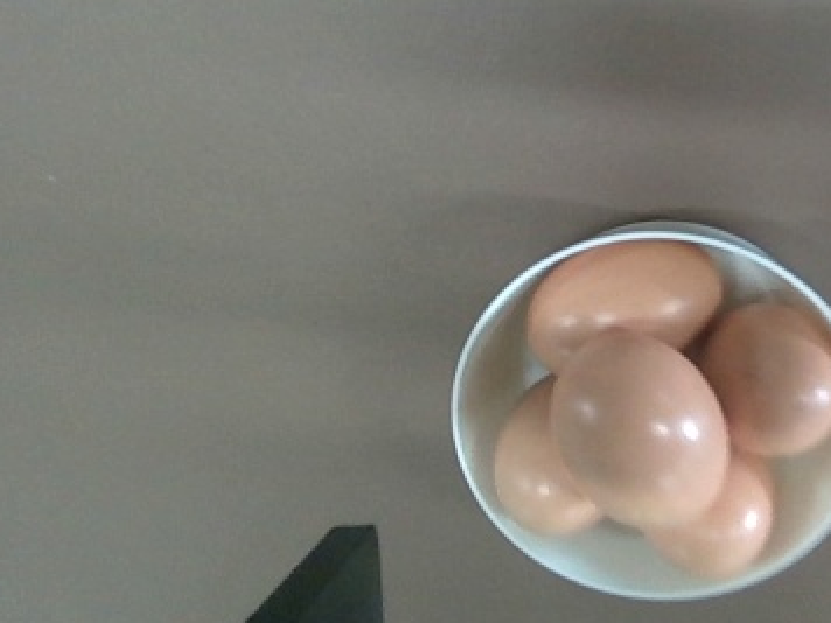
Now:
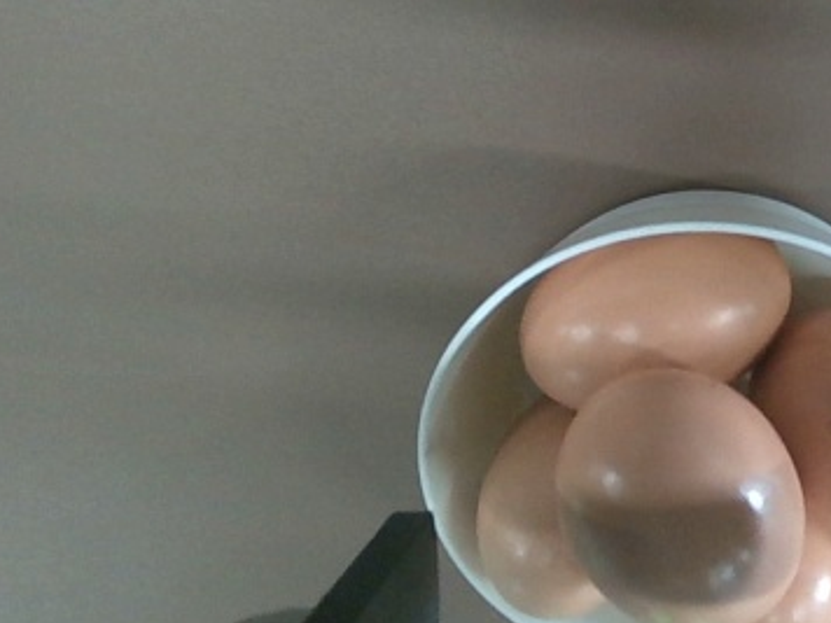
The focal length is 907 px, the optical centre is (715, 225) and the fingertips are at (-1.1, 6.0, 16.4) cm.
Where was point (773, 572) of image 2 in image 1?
[706, 486]
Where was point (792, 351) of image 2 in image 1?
[723, 329]
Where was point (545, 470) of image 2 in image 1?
[543, 420]
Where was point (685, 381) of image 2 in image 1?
[640, 341]
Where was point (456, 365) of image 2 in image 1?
[480, 342]
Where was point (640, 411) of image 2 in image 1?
[608, 363]
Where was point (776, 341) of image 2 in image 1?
[712, 323]
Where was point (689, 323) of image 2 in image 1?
[647, 309]
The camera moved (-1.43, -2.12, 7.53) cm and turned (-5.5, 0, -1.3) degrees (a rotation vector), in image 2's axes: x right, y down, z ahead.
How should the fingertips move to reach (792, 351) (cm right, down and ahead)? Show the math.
Same point in image 1: (723, 329)
Lens distortion: small
Without the rotation = (723, 329) rotated by (5.5, 0, 1.3) degrees = (722, 242)
Shift in y = 242 - 351 = -109 px
Pixels from centre = 242 - 225 = 17 px
Depth = (focal length · move down - pixels from centre · move ahead) / shift = (907 · (-2.12) - 17 · 7.53) / (-109) = (-1922.84 - 128.01) / (-109) = -2050.85 / (-109) = 18.8 cm
Right of the camera = (x - centre x) · depth / focal length = (792 - 715) · 18.8 / 907 = 1.6 cm
Down from the camera = (y - centre y) · depth / focal length = (351 - 225) · 18.8 / 907 = 2.6 cm
From the fingertips = (right, down, depth) - fingertips = (1.6, 2.6, 18.8) - (-1.1, 6.0, 16.4) = (2.7, -3.4, 2.4) cm
If I closed now, would that point be between the fingertips? no
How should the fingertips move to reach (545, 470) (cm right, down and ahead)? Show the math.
Same point in image 1: (543, 420)
Lens distortion: small
Without the rotation = (543, 420) rotated by (5.5, 0, 1.3) degrees = (542, 327)
Shift in y = 327 - 470 = -143 px
Pixels from centre = 327 - 225 = 102 px
Depth = (focal length · move down - pixels from centre · move ahead) / shift = (907 · (-2.12) - 102 · 7.53) / (-143) = (-1922.84 - 768.06) / (-143) = -2690.9 / (-143) = 18.8 cm
Right of the camera = (x - centre x) · depth / focal length = (545 - 715) · 18.8 / 907 = -3.5 cm
Down from the camera = (y - centre y) · depth / focal length = (470 - 225) · 18.8 / 907 = 5.1 cm
From the fingertips = (right, down, depth) - fingertips = (-3.5, 5.1, 18.8) - (-1.1, 6.0, 16.4) = (-2.4, -0.9, 2.4) cm
If I closed now, would that point be between the fingertips? no
